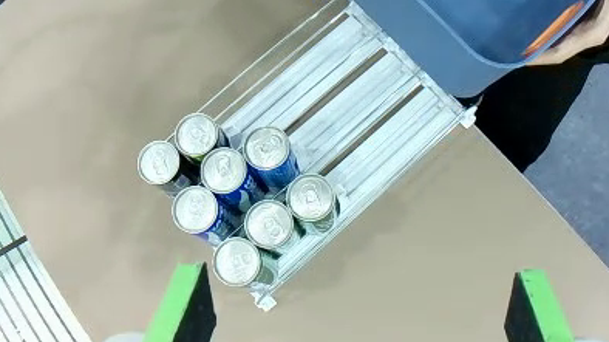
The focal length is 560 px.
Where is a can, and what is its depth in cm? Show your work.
Pixel: (268, 150)
Endpoints: (252, 166), (291, 150)
Apparent size = sqrt((291 - 252)^2 + (166 - 150)^2) = 42 px
Real size ≈ 4.6 cm
Distance from the camera = focal length * real size / apparent size = 560 * 4.6 / 42 = 61.3 cm
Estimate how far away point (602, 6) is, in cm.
46.9
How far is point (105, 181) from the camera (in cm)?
73.7
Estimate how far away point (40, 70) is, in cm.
79.1
